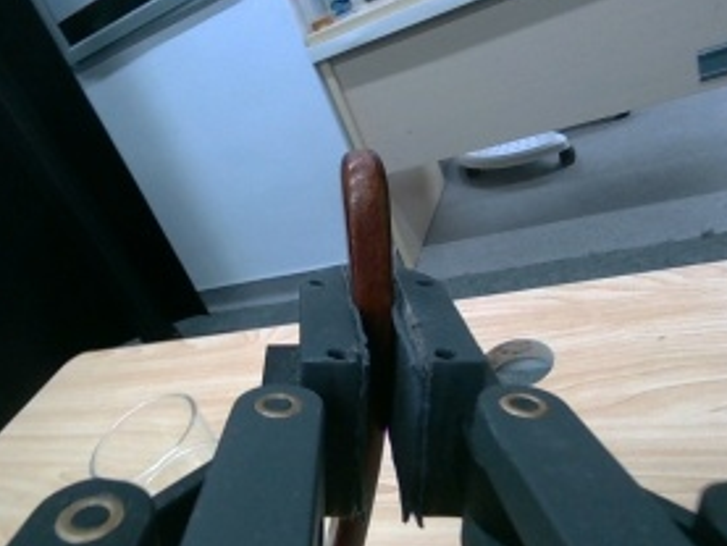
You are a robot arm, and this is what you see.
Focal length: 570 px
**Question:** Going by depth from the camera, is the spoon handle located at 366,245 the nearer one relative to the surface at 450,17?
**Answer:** yes

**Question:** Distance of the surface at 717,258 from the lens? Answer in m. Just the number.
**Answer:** 1.29

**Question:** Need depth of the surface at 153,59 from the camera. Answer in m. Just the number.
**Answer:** 1.56

